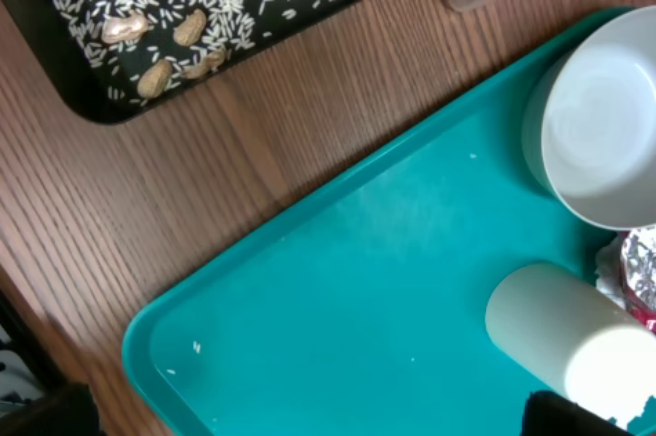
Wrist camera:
Operator: Tell me, which is farther from the gripper's fingertips: the cup or the black tray near column 50, row 20?
Robot: The black tray
Operator: To bring the bowl near column 638, row 111 to the black tray near column 50, row 20, should the robot move it toward the left or the right side of the image?
Robot: Left
Operator: is the cup down or up from the bowl near column 638, row 111 in the frame
Robot: Down
